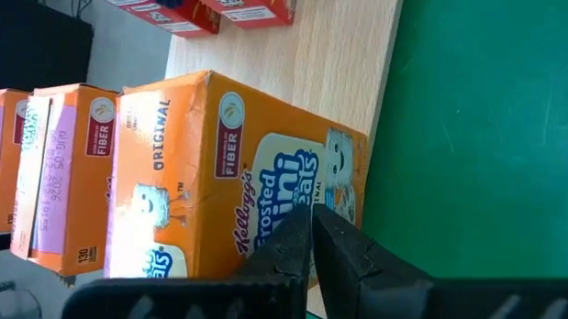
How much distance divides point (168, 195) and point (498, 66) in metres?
0.197

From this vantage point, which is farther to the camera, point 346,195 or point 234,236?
point 346,195

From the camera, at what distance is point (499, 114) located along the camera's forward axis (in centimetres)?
17.3

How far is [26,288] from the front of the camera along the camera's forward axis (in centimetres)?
219.7

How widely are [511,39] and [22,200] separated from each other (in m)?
0.257

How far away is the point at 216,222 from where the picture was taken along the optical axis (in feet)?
0.245

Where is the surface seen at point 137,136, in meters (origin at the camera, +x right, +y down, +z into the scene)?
(-0.039, -0.006, 0.078)

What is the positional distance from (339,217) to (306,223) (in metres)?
0.011

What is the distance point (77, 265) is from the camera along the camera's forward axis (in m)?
0.109

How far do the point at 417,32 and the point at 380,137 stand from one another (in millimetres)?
74

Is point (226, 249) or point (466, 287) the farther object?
point (226, 249)

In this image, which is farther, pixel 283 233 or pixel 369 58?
pixel 369 58

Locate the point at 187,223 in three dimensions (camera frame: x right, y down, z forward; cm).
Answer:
(-2.3, 1.5, 7.1)

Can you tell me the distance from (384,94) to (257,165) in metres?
0.151

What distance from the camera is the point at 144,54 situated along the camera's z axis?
1.700m

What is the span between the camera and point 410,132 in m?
0.198

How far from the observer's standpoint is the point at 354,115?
17.5 centimetres

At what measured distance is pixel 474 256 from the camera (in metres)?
0.175

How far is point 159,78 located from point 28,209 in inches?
65.62

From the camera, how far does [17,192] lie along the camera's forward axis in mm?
117

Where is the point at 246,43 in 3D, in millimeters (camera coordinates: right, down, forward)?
(-28, -86, 220)

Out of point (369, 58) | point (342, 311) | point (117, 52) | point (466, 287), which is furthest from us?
point (117, 52)

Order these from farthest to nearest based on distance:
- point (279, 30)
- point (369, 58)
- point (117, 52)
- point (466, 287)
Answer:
1. point (117, 52)
2. point (279, 30)
3. point (369, 58)
4. point (466, 287)
